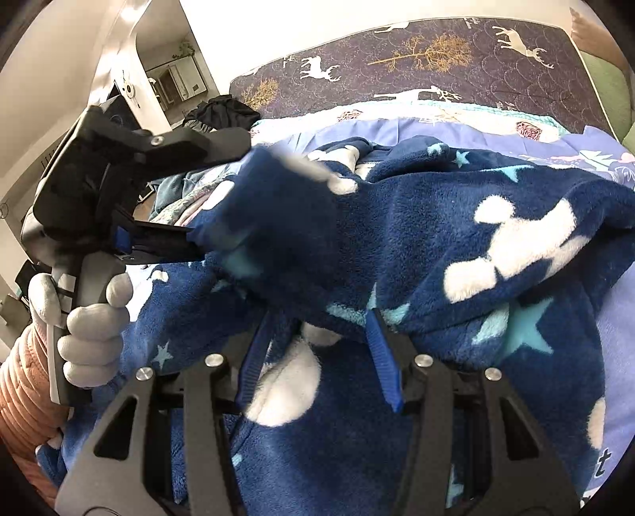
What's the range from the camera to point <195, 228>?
168 mm

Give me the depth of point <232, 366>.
75 mm

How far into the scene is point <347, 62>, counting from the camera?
880 mm

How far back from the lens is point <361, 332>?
124 mm

